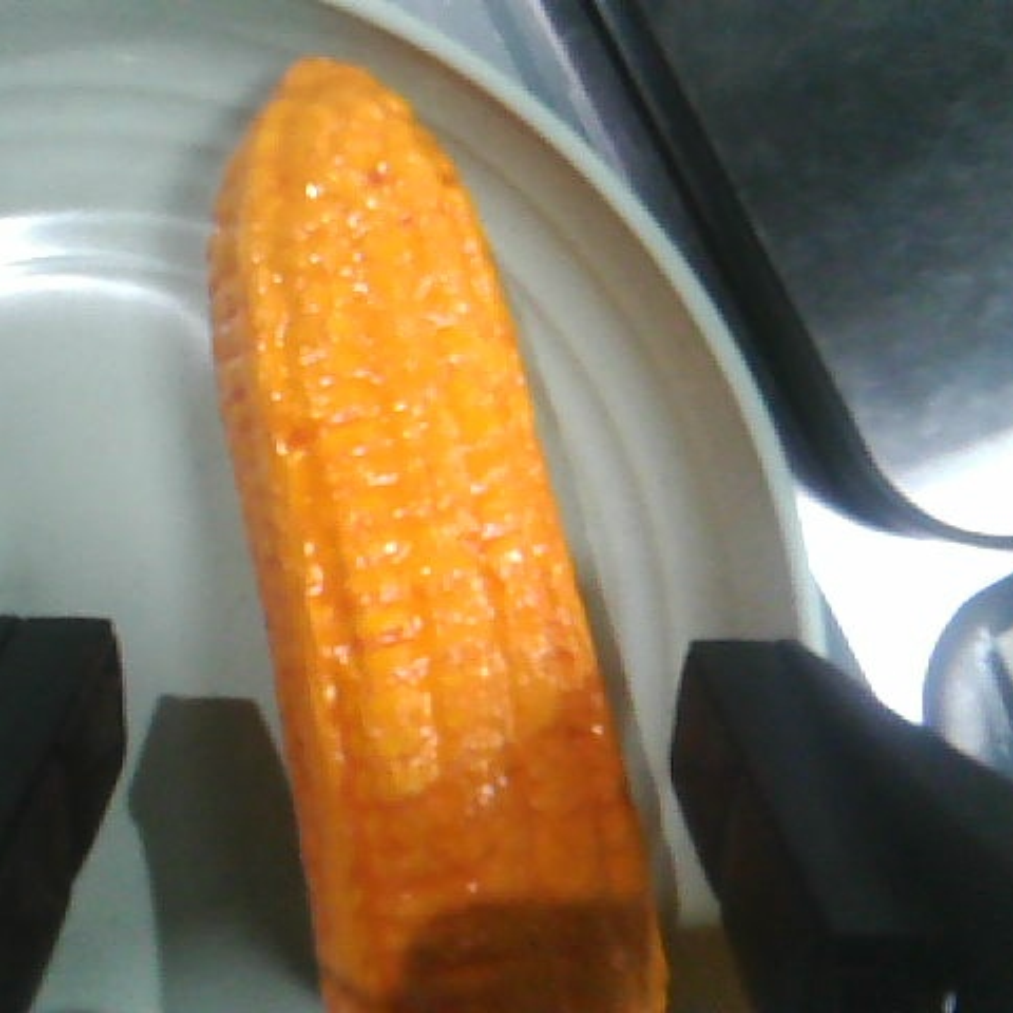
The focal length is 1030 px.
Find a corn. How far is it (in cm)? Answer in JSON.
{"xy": [475, 855], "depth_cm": 11.0}
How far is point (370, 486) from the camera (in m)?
0.115
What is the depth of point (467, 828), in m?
0.110
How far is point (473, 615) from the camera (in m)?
0.114
